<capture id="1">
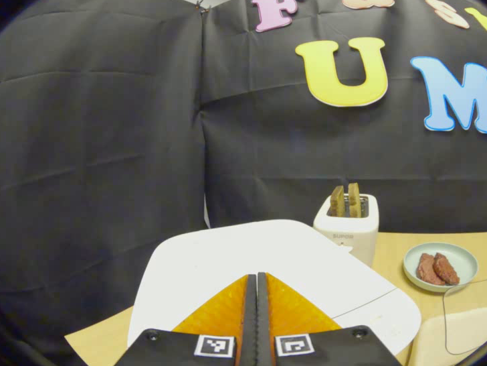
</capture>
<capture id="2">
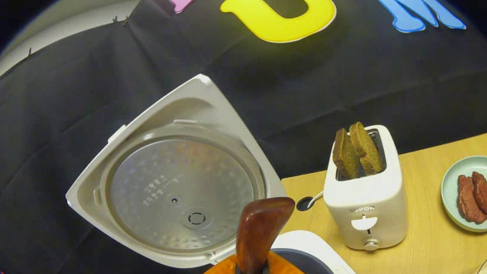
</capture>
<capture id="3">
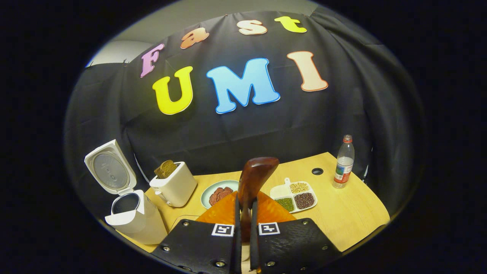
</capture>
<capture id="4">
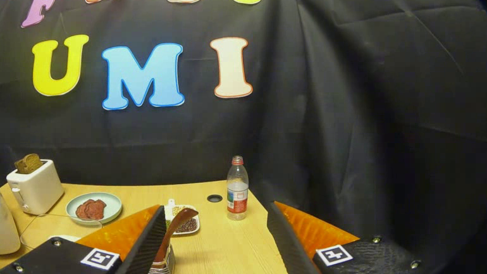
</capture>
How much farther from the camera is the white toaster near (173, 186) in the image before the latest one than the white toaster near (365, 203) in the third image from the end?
216 millimeters
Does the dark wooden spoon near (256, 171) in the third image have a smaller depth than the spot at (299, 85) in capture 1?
yes
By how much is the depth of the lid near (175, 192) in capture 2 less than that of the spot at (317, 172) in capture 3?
300 millimeters
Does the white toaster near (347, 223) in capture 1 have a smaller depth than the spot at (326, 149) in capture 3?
yes
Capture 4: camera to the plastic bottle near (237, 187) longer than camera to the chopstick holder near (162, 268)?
yes
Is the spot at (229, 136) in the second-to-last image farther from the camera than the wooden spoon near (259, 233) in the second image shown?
yes
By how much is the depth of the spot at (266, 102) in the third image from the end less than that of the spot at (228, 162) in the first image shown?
374 millimeters
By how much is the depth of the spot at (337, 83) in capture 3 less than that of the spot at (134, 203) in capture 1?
280 millimeters
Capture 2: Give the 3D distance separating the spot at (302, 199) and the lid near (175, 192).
434 millimeters
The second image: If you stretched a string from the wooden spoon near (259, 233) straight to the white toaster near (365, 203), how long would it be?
213 millimeters
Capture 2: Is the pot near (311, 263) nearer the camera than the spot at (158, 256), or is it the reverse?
the pot near (311, 263)
